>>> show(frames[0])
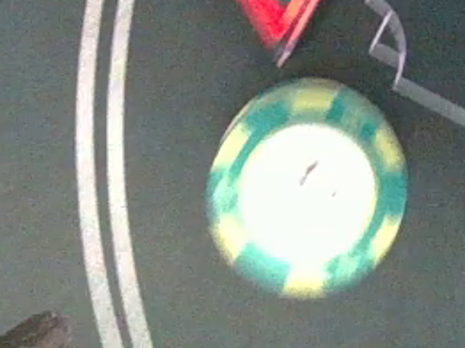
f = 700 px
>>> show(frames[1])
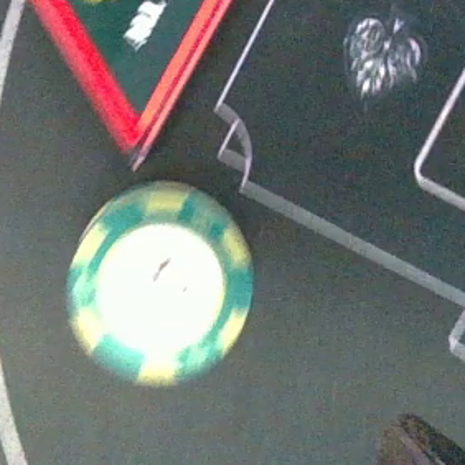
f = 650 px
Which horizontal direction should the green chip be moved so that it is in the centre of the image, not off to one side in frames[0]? Left
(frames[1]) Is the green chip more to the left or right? Left
